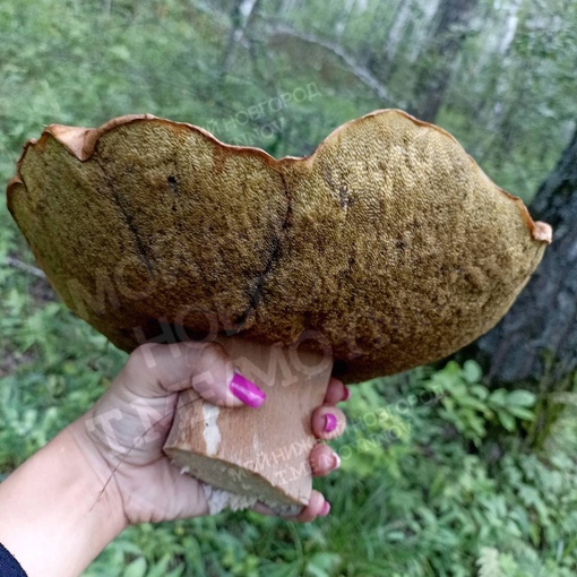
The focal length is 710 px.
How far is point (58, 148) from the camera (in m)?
0.287
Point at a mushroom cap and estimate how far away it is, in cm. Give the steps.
Location: (275, 237)
Opposite edges: (13, 214), (537, 259)
Size in the image = √((537 − 13)² + (259 − 214)²) = 526 px
True size ≈ 22.5 cm
Depth = focal length × true size / size in the image = 710 × 22.5 / 526 = 30.4 cm
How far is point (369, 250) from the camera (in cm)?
30.4
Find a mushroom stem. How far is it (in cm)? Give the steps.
Location: (255, 433)
Opposite edges: (212, 510), (300, 352)
Size in the image = √((300 − 212)² + (510 − 352)²) = 181 px
True size ≈ 9.8 cm
Depth = focal length × true size / size in the image = 710 × 9.8 / 181 = 38.4 cm
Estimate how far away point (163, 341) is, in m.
0.409
